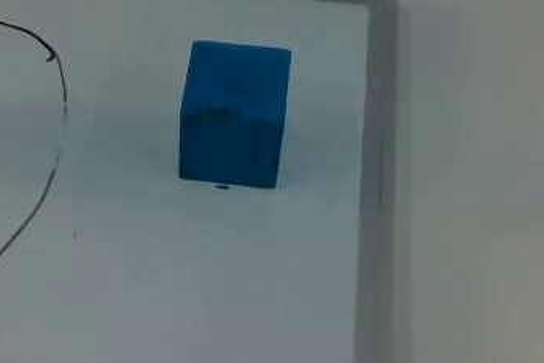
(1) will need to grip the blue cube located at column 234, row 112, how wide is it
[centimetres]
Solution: 4.8 centimetres
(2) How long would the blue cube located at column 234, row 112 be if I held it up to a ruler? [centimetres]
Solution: 7.1 centimetres
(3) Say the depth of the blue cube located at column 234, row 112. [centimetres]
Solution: 44.5 centimetres
